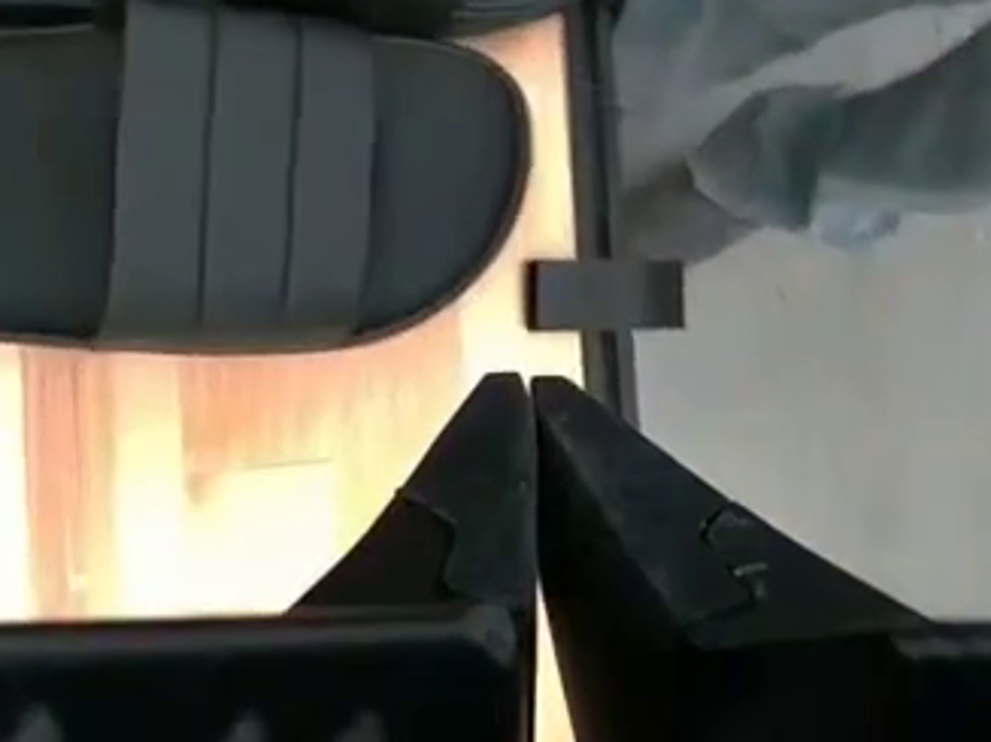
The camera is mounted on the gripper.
Q1. How far ahead along the tool axis is the flip-flop at 192,180 from the TCP? Roughly is fine.
A1. 6 inches

Q2. How far away from the fingertips is the ribbed wide strap at 243,149? Roughly is fine.
A2. 7 inches

Q3. Left or right: where is the flip-flop at 192,180 relative to the jaws?
A3. Left

